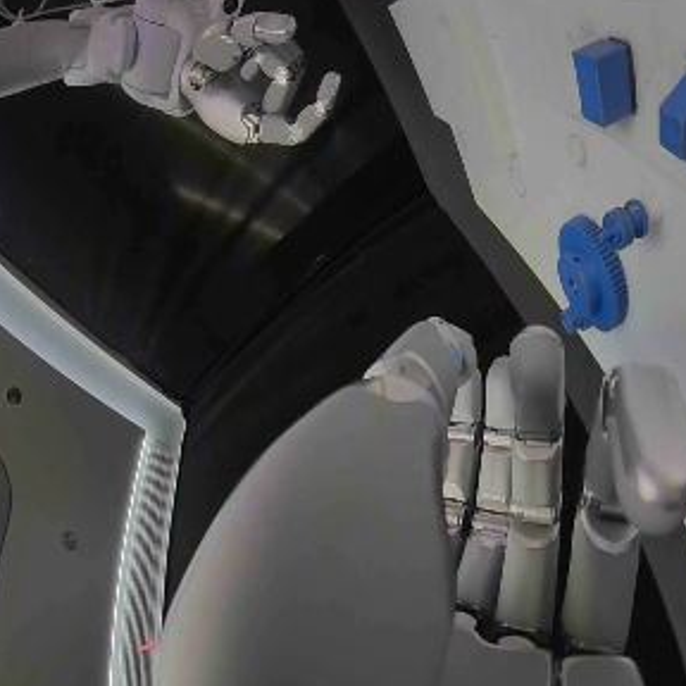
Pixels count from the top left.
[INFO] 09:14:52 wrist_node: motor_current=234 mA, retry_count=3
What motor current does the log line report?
234 mA
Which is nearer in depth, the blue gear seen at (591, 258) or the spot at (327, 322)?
blue gear seen at (591, 258)
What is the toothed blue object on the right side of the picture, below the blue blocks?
A gear on a shaft
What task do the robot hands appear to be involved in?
The robot seems to be getting ready to handle blue parts lying on a pale work surface.
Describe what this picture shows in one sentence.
Two grey robotic hands are seen near a pale surface holding blue blocks and a blue gear part, with a black area and a brightly lit panel edge to the left.
